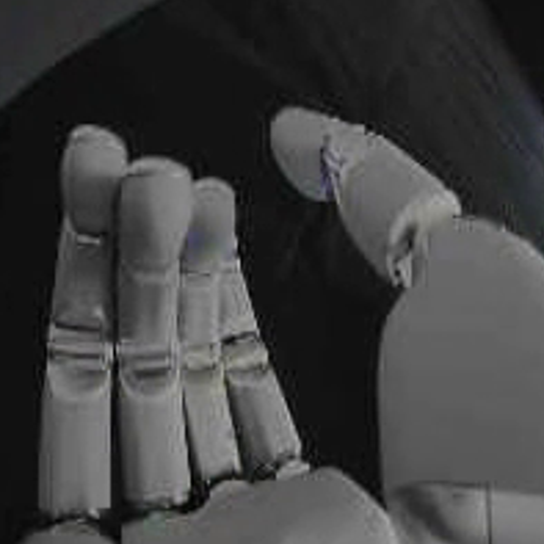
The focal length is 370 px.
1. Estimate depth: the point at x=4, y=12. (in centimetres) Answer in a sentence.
The point at x=4, y=12 sits about 16.4 cm away.
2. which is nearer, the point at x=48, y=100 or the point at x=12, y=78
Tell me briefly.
Looks like the point at x=12, y=78.
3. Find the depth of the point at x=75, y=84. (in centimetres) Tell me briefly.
About 26.6 cm from the camera.
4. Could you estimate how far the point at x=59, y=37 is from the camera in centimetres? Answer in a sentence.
The camera is 23.0 cm from the point at x=59, y=37.
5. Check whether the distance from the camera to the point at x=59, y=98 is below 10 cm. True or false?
false
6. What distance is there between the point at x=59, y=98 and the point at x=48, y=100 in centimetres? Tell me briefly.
Estimated: 1.0 cm.
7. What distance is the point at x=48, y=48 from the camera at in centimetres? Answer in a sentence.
That's 22.7 cm.
